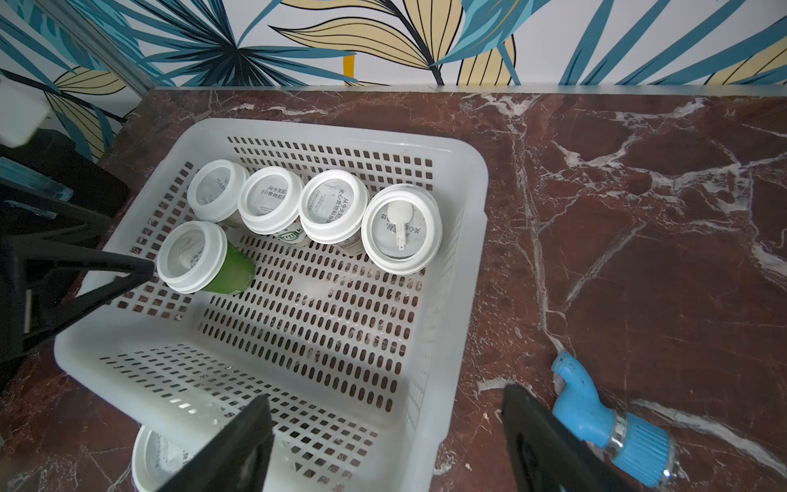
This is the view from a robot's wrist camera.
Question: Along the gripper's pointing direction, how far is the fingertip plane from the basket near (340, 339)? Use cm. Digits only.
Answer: 15.7

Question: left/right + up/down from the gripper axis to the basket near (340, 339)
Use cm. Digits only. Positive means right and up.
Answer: (-5.1, -13.0)

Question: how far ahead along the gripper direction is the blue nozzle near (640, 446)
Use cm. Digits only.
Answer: 5.0

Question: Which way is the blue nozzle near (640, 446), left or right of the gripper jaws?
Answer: right

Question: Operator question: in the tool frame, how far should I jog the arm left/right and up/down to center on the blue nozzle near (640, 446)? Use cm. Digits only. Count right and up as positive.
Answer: (17.4, -11.5)

